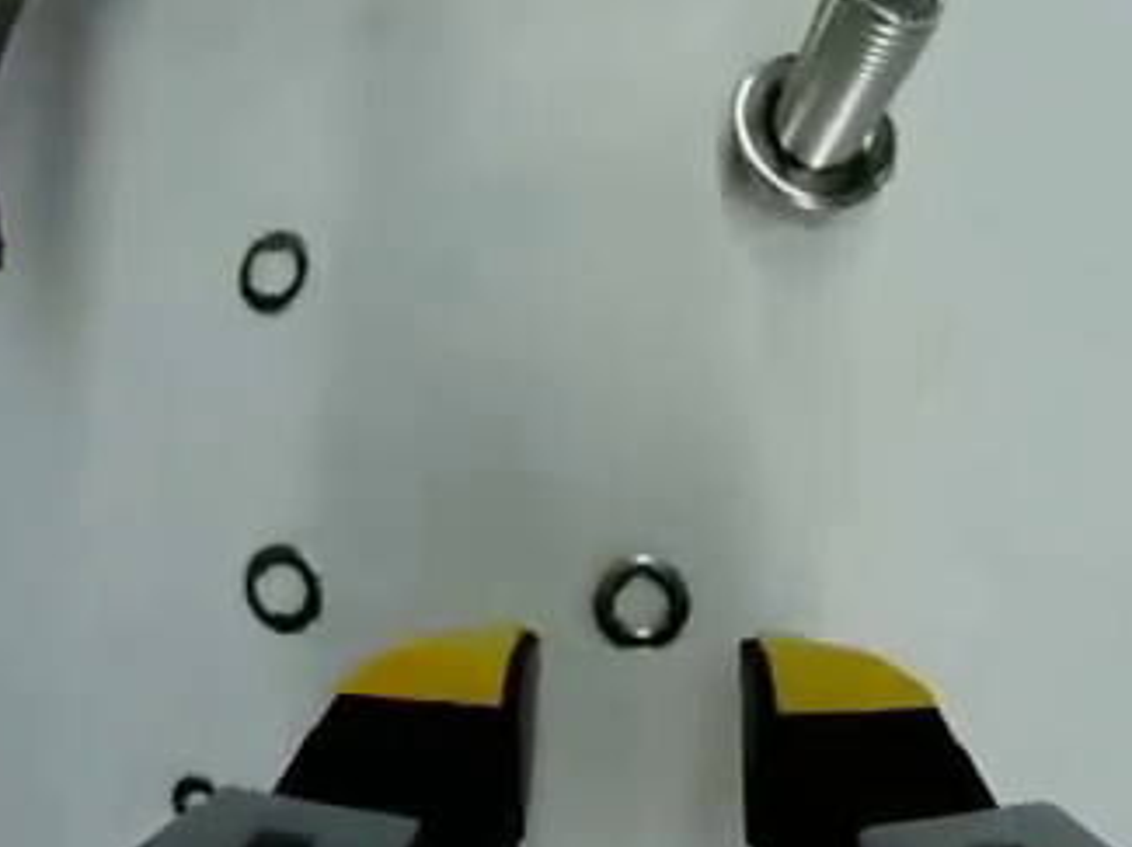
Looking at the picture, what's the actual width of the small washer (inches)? Approx. 0.8 inches
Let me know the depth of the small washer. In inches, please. Approx. 5.5 inches
